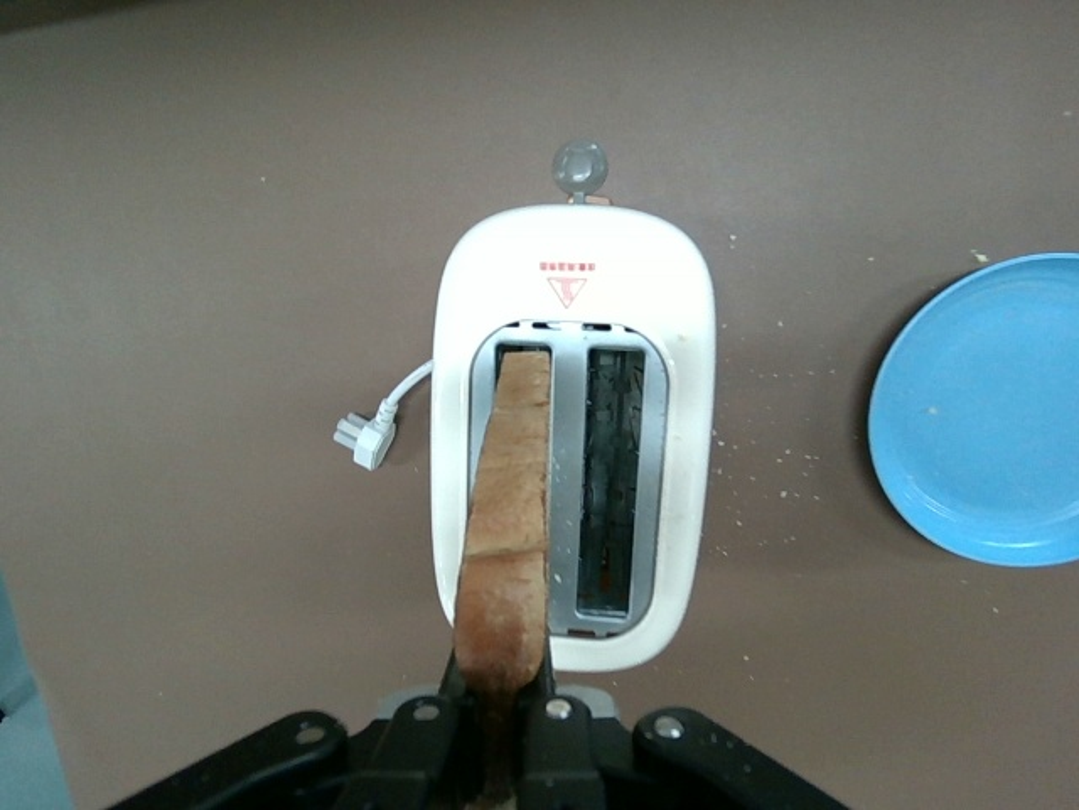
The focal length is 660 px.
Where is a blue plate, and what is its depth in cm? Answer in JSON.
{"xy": [975, 392], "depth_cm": 41.8}
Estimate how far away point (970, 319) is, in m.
0.407
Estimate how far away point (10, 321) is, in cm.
48.6
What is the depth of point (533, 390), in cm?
20.9
